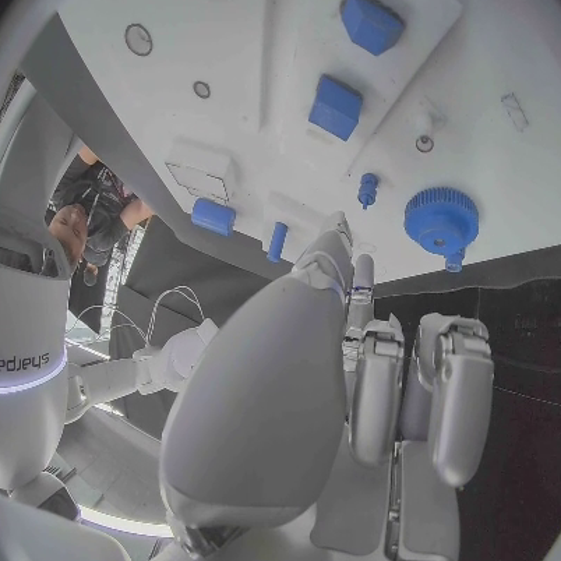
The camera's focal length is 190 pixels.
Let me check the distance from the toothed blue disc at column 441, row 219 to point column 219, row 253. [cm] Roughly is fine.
Somewhere around 62 centimeters.

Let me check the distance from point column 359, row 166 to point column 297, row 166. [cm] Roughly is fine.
Somewhere around 5 centimeters.

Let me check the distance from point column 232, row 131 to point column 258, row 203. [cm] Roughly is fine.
Somewhere around 10 centimeters.

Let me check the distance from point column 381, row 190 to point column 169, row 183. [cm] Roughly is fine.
Somewhere around 28 centimeters.

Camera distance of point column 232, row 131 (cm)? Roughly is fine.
About 13 centimeters.

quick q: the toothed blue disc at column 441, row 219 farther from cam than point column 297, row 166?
no

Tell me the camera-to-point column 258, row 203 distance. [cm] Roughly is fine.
Depth: 23 centimeters.

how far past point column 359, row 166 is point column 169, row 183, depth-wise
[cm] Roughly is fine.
Just about 12 centimeters.

